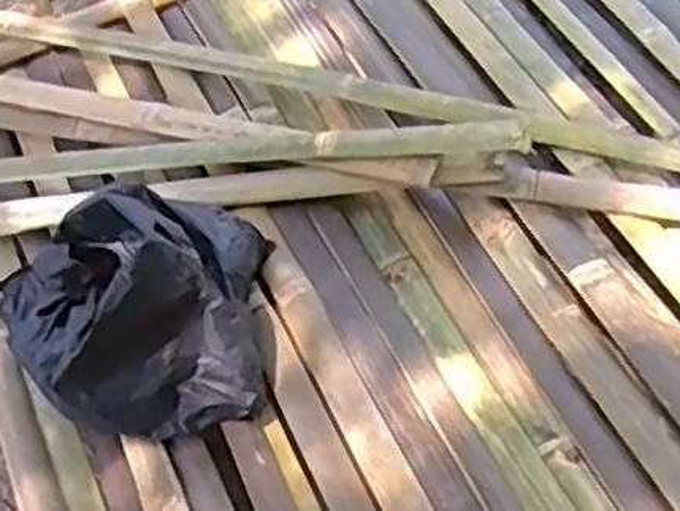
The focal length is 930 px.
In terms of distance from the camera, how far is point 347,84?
819 millimetres

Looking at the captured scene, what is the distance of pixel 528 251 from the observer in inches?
28.22

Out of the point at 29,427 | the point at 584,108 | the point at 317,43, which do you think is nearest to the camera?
the point at 29,427

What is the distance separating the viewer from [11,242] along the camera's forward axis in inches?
30.91

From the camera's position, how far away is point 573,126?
77.3 cm

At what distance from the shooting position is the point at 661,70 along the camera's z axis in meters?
0.827

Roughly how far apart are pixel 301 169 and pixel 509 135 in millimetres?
165

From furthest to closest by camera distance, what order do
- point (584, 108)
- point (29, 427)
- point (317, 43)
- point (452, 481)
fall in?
point (317, 43), point (584, 108), point (29, 427), point (452, 481)

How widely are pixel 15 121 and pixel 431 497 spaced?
52.5cm

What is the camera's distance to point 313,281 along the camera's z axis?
0.710 m

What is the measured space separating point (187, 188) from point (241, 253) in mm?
110

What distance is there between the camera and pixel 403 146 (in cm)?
72.4

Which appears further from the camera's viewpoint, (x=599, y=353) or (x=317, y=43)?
(x=317, y=43)

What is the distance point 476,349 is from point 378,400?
0.277 ft

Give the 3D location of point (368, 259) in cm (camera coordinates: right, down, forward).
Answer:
(2.2, 0.3, 73.6)

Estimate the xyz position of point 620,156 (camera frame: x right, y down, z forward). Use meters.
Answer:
(0.223, -0.079, 0.755)

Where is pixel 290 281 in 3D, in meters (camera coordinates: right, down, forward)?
(-0.038, 0.020, 0.713)

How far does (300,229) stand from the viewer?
0.747 metres

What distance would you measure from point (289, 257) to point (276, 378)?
0.103 m

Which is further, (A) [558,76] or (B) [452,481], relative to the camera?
(A) [558,76]

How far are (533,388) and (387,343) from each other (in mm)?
107

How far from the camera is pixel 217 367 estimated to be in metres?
0.647

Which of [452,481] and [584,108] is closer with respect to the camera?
[452,481]
